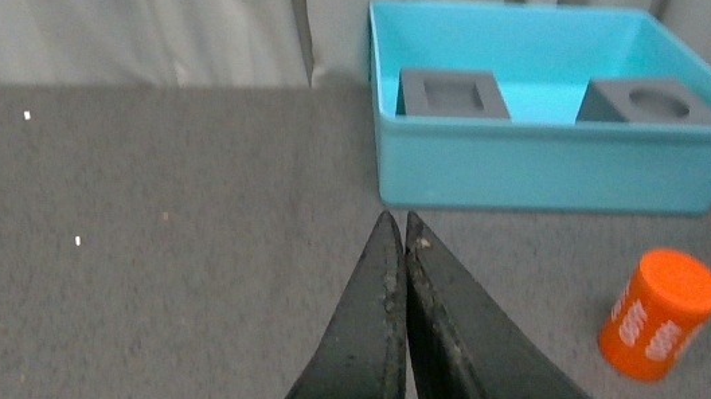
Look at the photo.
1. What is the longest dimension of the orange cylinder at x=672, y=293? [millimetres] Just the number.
89
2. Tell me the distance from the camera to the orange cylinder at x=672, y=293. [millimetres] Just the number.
313
